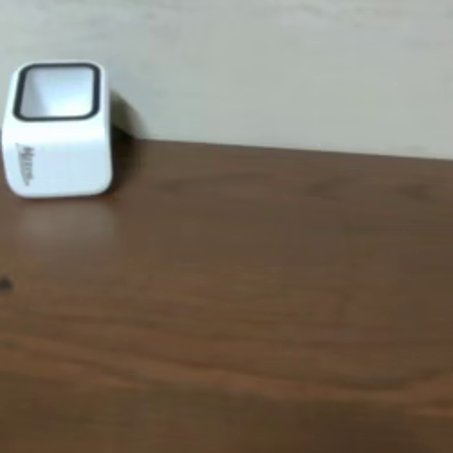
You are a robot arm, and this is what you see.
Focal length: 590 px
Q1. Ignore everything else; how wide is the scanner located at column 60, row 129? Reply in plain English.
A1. The real-world width of the scanner located at column 60, row 129 is close to 85 millimeters.

